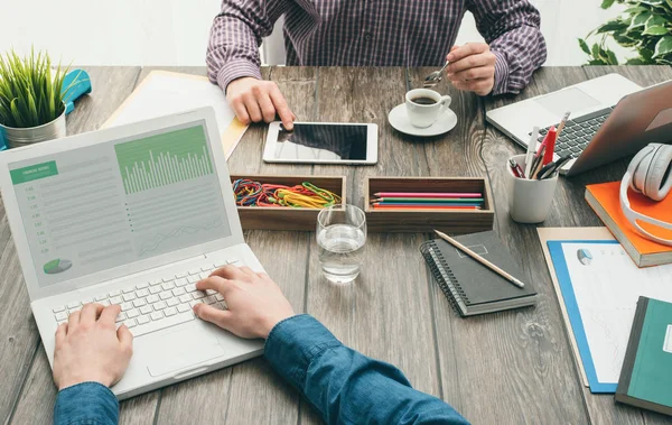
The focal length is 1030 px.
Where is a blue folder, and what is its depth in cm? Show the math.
Position in the image: (577, 314)
Edge pixels: (559, 241), (597, 391)
Size in pixels = sqrt((597 - 559)**2 + (391 - 241)**2) = 155 px
Real size ~ 22.8 cm
Depth = focal length * real size / size in pixels = 1030 * 22.8 / 155 = 151.5 cm
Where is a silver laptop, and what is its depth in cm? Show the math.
Position in the image: (580, 122)
Edge pixels: (502, 131), (641, 89)
Size in pixels = sqrt((641 - 502)**2 + (131 - 89)**2) = 145 px
Real size ~ 27.5 cm
Depth = focal length * real size / size in pixels = 1030 * 27.5 / 145 = 195.3 cm
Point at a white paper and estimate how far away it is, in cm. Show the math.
Position in the image: (178, 101)
Edge pixels: (130, 95), (234, 113)
Size in pixels = sqrt((234 - 130)**2 + (113 - 95)**2) = 106 px
Real size ~ 20.5 cm
Depth = focal length * real size / size in pixels = 1030 * 20.5 / 106 = 199.2 cm
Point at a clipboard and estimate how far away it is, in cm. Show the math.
Position in the image: (549, 261)
Edge pixels: (567, 228), (585, 386)
Size in pixels = sqrt((585 - 567)**2 + (386 - 228)**2) = 159 px
Real size ~ 25.5 cm
Depth = focal length * real size / size in pixels = 1030 * 25.5 / 159 = 165.2 cm
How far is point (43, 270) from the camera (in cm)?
149.0
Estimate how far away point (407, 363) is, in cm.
143.3
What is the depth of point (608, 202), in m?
1.69
